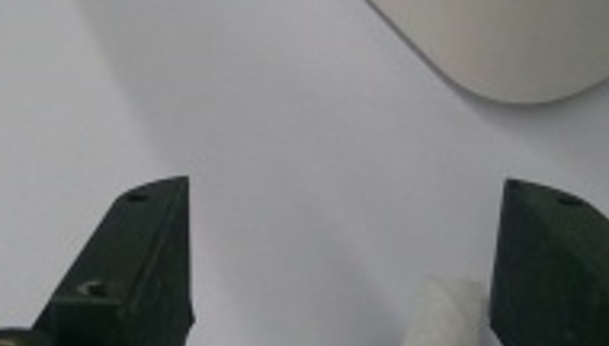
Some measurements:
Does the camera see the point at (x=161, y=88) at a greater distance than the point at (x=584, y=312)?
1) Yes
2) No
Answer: 1
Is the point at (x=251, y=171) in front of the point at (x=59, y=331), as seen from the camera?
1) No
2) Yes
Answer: 1
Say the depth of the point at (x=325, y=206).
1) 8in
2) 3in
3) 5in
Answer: 1
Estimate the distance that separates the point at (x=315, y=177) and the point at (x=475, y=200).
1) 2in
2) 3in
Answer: 1
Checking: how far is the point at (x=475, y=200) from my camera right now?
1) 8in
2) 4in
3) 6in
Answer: 1
